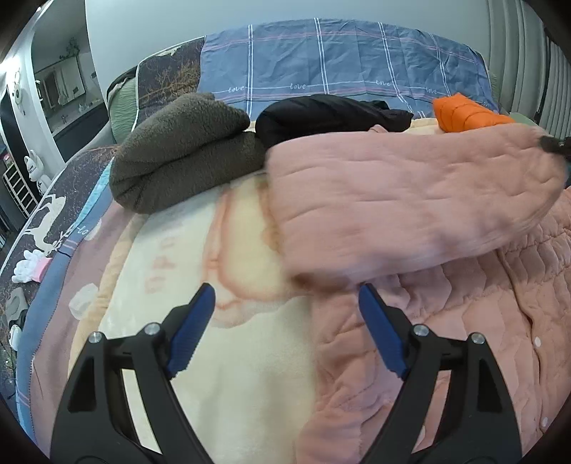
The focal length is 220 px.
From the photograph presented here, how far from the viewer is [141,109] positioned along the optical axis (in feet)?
2.806

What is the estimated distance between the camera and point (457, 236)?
0.122 metres

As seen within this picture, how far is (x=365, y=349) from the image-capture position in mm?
108

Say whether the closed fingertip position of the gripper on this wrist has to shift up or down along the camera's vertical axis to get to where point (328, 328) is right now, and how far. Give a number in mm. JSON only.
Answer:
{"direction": "down", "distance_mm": 27}

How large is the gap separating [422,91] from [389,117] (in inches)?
30.38

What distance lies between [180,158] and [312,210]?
24.0 cm

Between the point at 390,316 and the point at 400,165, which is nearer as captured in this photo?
the point at 390,316

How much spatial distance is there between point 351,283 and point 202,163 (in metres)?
0.266

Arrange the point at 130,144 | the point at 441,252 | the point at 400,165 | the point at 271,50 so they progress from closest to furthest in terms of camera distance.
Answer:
the point at 441,252 → the point at 400,165 → the point at 130,144 → the point at 271,50

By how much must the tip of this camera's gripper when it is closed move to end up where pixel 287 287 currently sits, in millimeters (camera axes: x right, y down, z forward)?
(1, 13, 48)

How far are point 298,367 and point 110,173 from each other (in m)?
0.374

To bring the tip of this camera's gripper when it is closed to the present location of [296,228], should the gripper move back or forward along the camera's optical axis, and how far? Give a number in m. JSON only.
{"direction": "forward", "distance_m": 0.028}

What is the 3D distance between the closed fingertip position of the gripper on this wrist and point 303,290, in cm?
4.9

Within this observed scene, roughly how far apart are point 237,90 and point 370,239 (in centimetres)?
88.0

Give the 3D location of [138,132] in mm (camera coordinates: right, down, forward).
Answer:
(-219, -143, 249)

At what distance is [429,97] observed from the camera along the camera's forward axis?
69.9 centimetres

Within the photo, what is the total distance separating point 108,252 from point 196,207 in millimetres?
186

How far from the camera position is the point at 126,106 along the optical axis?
853 millimetres

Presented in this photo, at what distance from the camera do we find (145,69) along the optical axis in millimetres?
767

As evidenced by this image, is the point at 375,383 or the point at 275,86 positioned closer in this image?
the point at 375,383

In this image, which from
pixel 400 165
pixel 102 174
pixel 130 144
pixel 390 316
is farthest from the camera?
pixel 102 174

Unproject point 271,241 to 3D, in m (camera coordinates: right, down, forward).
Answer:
(-0.015, 0.011, 0.217)

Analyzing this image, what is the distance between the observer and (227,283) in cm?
19.1

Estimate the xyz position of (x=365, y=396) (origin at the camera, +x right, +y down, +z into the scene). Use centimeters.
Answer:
(4.4, 9.5, 9.3)

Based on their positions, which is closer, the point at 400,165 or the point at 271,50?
the point at 400,165

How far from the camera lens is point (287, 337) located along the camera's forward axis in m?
0.150

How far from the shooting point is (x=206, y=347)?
5.97 inches
